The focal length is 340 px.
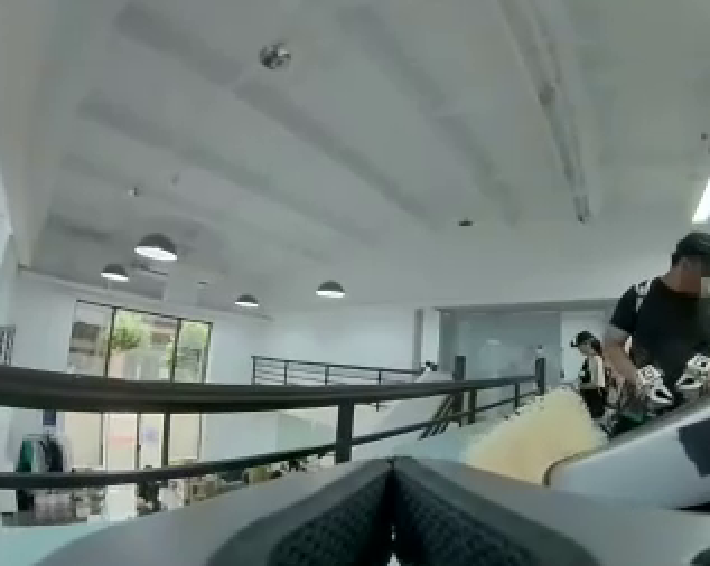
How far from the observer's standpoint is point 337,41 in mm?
2537

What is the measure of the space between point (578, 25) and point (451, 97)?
1364 mm

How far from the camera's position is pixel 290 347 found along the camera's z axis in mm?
6274

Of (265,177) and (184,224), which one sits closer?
(265,177)

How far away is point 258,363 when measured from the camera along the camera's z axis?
6.268 m

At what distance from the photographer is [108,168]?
4.205 meters

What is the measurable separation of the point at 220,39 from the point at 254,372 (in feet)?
17.531

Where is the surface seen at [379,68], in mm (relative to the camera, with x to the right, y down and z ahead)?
(183, -1894, 2692)

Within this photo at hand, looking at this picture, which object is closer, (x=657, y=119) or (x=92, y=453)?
(x=657, y=119)

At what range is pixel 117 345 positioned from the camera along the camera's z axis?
554.5 cm

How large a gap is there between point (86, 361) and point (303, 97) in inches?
225.30

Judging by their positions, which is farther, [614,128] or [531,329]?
[531,329]

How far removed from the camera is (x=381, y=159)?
4.222 metres

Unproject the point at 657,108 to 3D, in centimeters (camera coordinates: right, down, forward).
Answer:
(283.7, -174.5, 229.7)

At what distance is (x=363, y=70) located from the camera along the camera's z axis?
2.836 metres

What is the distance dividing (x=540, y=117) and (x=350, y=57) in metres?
1.819

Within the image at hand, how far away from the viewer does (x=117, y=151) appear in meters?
3.859

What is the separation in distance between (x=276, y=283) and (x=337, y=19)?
5.046 meters

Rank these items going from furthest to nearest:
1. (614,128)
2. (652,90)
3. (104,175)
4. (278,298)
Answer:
(278,298), (104,175), (614,128), (652,90)

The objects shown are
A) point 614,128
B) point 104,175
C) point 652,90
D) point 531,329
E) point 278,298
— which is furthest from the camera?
point 278,298

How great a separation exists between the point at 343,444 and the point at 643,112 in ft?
12.644

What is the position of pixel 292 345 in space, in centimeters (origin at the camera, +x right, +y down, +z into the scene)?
(-119.5, 117.7, 627.8)

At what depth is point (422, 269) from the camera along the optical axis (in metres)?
5.780
